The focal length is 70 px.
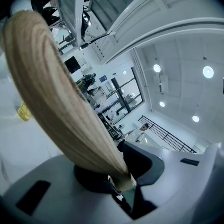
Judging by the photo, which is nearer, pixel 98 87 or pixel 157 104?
pixel 98 87

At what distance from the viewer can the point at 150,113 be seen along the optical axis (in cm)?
624.0

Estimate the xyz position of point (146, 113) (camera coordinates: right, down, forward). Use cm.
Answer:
(360.3, 16.7, 642.3)

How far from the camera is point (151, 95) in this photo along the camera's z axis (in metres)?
5.46

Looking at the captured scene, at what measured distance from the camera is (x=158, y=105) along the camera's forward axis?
211.99 inches

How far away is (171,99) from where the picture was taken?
3.97m

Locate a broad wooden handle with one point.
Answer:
[58, 96]

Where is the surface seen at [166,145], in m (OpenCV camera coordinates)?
(3.935, 2.498, 3.687)

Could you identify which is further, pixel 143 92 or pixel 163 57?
pixel 143 92

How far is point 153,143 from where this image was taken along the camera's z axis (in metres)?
4.56

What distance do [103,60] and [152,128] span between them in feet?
20.07

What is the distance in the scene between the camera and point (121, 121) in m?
5.77

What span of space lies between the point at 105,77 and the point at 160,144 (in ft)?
19.88

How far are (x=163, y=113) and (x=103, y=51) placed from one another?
7050 millimetres

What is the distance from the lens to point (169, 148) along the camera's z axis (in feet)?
11.17

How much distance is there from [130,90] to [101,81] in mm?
2627

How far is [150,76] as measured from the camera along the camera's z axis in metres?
4.26
